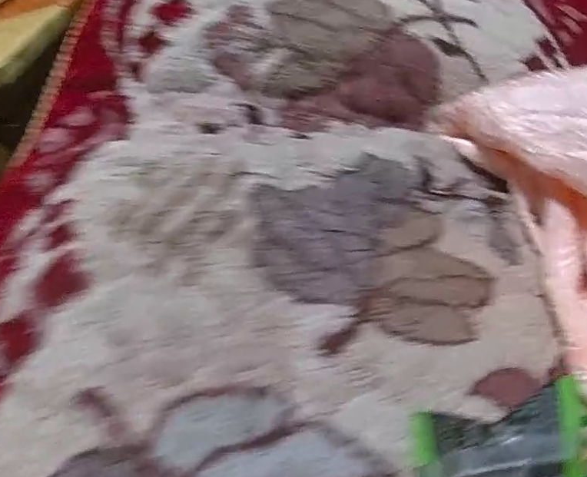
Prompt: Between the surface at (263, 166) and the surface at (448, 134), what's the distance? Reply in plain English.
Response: It's about 0.160m.

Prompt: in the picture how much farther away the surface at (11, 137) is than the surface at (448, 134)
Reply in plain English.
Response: 0.080m.

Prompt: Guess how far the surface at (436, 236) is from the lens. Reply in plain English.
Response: Depth: 0.252m.

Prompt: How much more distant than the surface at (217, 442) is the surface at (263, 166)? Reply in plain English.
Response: It's 0.107m farther away.

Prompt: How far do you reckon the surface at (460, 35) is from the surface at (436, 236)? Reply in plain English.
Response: Just about 0.184m.

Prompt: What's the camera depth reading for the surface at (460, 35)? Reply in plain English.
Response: 0.328m, roughly.

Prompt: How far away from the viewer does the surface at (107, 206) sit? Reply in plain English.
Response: Maybe 0.238m.

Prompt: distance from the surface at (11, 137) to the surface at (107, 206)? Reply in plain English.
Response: Around 0.287m.

